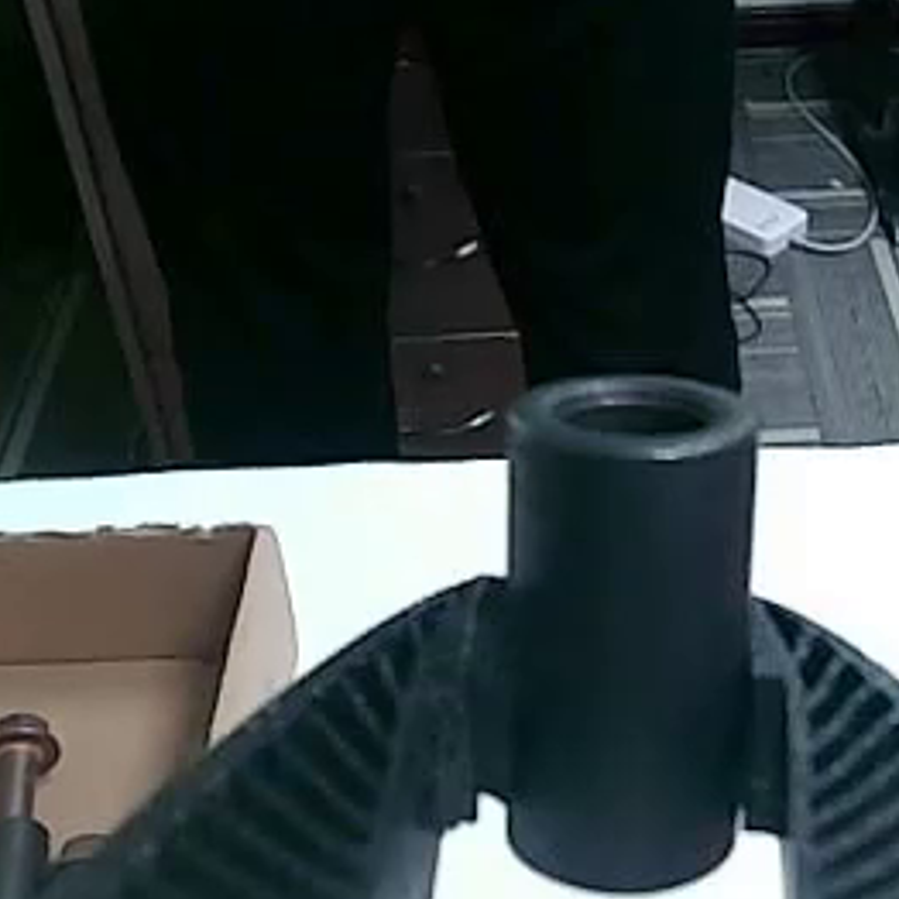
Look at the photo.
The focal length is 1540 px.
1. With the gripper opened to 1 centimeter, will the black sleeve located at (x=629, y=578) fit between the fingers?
no
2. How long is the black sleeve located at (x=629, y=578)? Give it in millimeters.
47
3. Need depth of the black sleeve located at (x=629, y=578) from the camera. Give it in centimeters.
13.1
